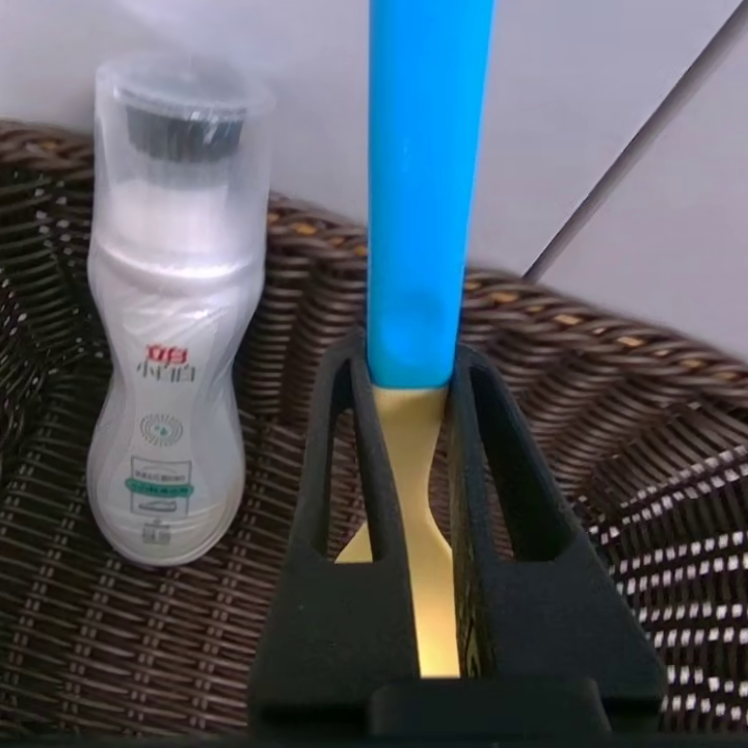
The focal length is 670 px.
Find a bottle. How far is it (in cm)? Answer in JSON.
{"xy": [182, 107], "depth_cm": 13.6}
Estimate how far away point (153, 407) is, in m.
0.181
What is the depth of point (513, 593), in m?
0.079
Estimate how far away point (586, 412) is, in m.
0.231
